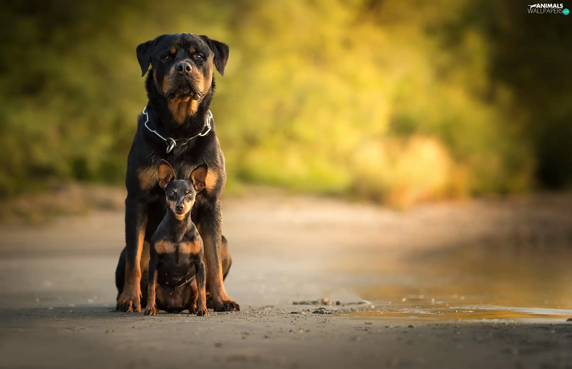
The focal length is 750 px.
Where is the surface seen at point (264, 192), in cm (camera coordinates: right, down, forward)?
(-49, 19, 1748)

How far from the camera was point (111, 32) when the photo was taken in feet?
58.3

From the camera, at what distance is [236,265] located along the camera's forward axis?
10.1 meters

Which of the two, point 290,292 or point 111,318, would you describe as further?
point 290,292

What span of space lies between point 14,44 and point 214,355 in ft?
49.4

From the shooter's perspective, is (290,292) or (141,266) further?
(290,292)

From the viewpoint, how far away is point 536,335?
4125 mm

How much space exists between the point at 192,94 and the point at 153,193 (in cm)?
83

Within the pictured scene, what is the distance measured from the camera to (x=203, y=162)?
5.75m

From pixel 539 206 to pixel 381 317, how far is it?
14311mm

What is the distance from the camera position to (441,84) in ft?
71.8

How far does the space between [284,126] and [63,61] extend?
6.73 meters

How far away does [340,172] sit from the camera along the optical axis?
2044cm

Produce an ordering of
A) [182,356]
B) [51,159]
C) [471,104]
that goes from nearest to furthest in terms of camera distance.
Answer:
[182,356] → [51,159] → [471,104]

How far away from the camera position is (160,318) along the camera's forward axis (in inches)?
197

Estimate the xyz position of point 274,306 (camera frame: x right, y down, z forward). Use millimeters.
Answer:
(-94, 1025, 6266)

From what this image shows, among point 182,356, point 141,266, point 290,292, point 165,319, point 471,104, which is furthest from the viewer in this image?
point 471,104

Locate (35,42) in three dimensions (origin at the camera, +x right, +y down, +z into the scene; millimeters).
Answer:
(-5780, -3266, 17188)

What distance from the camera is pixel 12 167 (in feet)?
53.0

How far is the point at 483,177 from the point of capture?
1917cm

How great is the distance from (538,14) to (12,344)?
2453cm

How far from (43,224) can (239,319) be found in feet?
31.3
